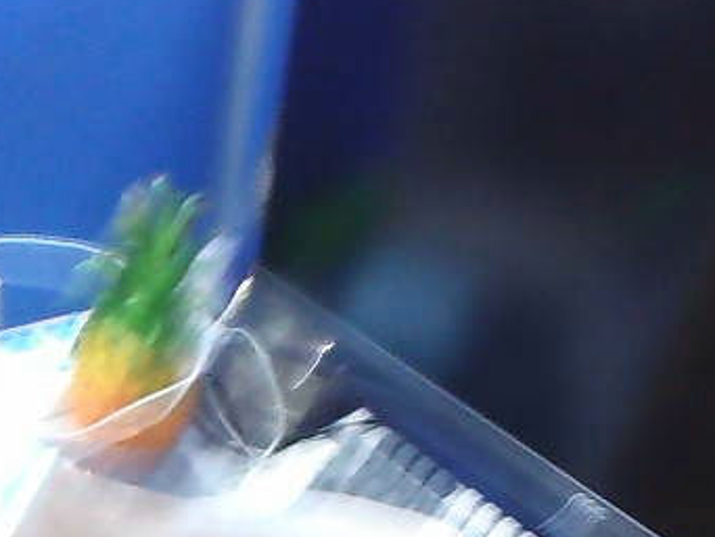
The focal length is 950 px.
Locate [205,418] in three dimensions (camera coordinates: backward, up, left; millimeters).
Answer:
(-786, -125, 126)

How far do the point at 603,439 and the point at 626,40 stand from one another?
217 millimetres

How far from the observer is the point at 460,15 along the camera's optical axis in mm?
542

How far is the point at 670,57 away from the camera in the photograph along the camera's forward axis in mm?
461

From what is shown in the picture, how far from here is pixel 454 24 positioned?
0.545 meters

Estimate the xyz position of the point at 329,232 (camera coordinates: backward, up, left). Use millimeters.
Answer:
(-654, 24, 19)

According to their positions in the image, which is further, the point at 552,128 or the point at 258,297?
the point at 258,297

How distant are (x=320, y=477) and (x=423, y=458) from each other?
0.291 ft

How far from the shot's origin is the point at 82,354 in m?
0.741

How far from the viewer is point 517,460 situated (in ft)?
1.893

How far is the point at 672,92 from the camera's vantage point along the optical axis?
18.25 inches

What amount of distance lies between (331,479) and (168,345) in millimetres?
165

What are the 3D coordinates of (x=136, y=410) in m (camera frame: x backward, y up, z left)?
(-0.729, -0.109, 0.168)

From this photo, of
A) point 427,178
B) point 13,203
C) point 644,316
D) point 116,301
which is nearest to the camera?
point 644,316

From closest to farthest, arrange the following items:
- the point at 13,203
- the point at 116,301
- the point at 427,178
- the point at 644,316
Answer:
the point at 644,316, the point at 427,178, the point at 116,301, the point at 13,203

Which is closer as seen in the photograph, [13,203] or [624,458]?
[624,458]

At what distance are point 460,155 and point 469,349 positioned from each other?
12.0 centimetres

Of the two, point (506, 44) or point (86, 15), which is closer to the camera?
point (506, 44)

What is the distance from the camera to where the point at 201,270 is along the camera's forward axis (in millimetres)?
736

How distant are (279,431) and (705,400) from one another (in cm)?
40.4

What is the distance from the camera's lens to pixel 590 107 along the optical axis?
1.627ft

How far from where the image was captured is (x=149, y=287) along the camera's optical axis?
70.8 cm

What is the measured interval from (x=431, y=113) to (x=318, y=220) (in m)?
0.127
